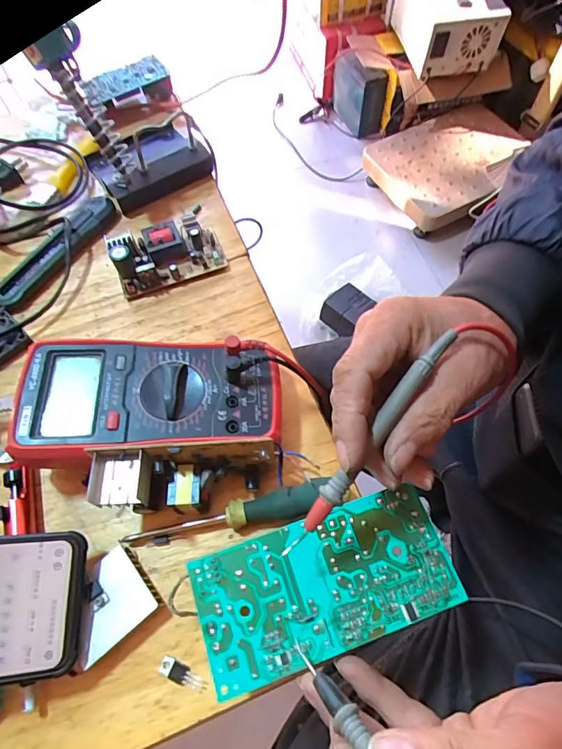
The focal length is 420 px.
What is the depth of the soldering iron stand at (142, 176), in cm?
41.0
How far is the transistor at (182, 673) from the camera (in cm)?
26.1
